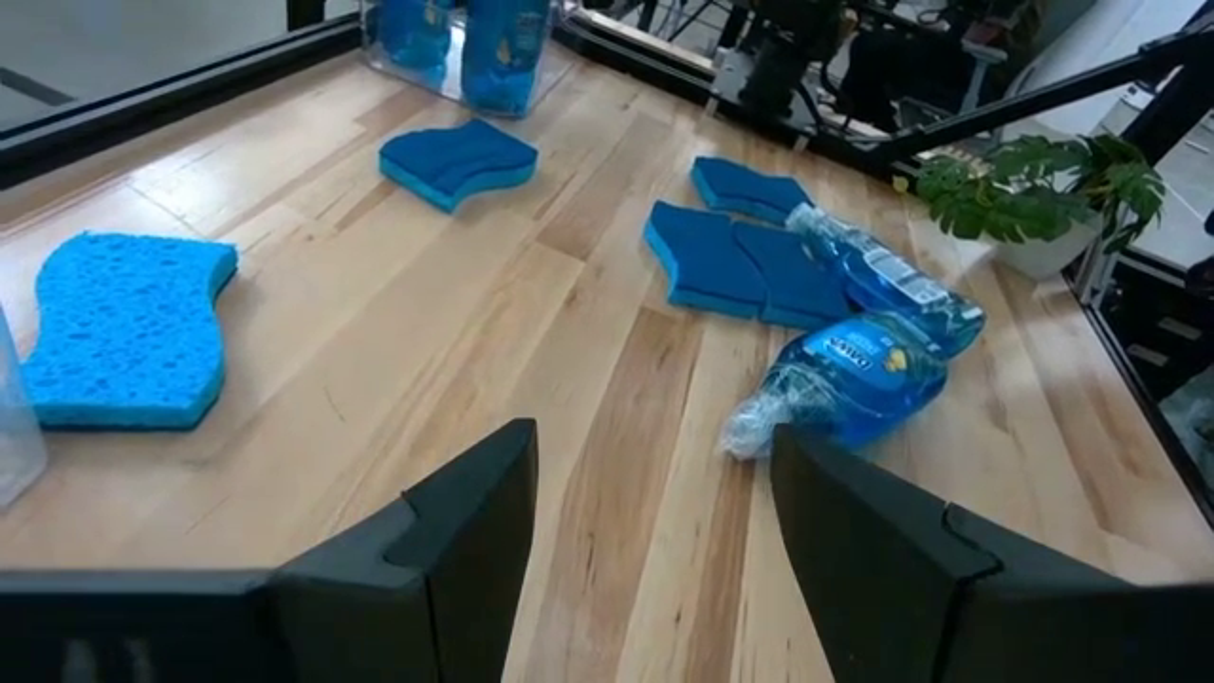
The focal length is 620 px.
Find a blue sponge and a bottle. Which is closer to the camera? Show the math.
Blue sponge: pixel (124, 367), depth: about 23.7 cm
Bottle: pixel (886, 285), depth: about 43.8 cm
Depths: 23.7 < 43.8
Closer to the camera: blue sponge
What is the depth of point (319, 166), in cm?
40.2
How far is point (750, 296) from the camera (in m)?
0.414
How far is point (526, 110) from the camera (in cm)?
54.5
